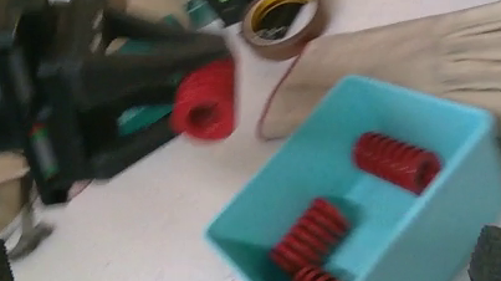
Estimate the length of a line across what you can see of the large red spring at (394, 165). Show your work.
Actual size ~ 2.6 cm
Edge pixels: (389, 181), (403, 143)
Apparent size = sqrt((403 - 389)**2 + (181 - 143)**2) = 40 px
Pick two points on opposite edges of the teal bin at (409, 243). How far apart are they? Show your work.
Actual size ~ 12.2 cm
Edge pixels: (288, 139), (453, 277)
Apparent size = sqrt((453 - 288)**2 + (277 - 139)**2) = 215 px
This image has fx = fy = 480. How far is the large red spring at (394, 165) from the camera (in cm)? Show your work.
Distance from the camera = focal length * actual size / apparent size = 480 * 2.6 / 40 = 31.2 cm
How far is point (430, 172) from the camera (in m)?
0.300
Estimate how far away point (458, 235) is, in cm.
25.5
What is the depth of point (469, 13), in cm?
38.2
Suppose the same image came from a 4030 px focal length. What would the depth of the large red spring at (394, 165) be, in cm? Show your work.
Distance from the camera = focal length * actual size / apparent size = 4030 * 2.6 / 40 = 261.9 cm
